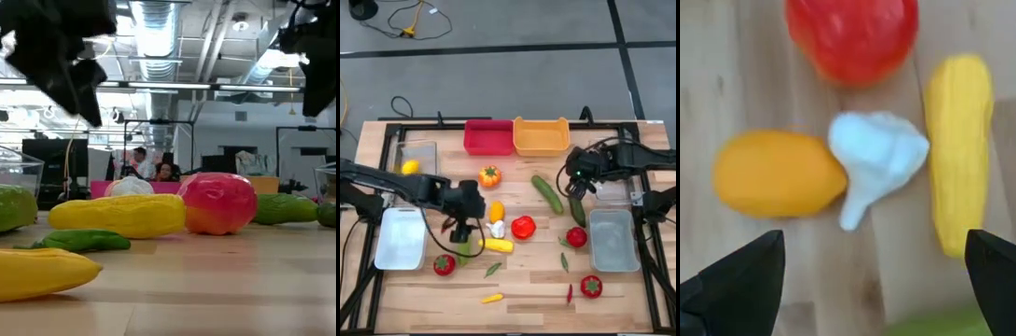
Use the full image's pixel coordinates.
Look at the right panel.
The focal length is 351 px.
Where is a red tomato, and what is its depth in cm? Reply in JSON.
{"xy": [851, 33], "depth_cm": 18.9}
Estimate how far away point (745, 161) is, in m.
0.189
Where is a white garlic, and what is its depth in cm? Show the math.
Location: (878, 156)
Edge pixels: (846, 172), (924, 161)
Size in the image = √((924 - 846)² + (172 - 161)²) = 79 px
Actual size ≈ 4.4 cm
Distance from the camera = focal length · actual size / size in the image = 351 · 4.4 / 79 = 19.5 cm
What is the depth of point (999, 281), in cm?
8.7
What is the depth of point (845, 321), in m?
0.218
